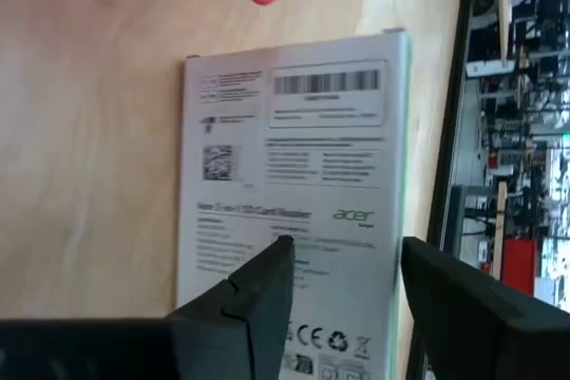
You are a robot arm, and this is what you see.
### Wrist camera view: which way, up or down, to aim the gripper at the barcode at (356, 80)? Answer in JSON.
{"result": "up"}

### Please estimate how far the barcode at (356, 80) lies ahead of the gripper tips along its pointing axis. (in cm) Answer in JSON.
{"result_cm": 0.9}

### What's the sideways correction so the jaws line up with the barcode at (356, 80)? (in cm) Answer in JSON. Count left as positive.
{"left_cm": -0.2}

